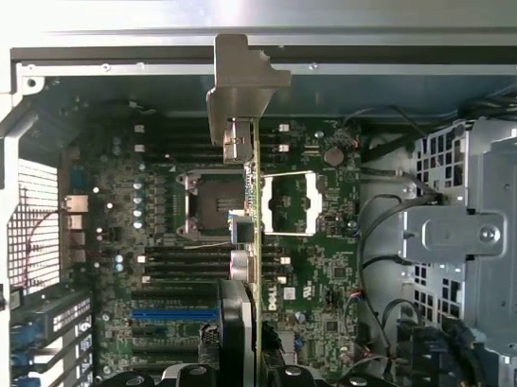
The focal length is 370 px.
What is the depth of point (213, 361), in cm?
12.3
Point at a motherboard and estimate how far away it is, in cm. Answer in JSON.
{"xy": [158, 237], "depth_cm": 39.7}
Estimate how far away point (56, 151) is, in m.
0.341
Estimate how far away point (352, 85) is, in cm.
27.8
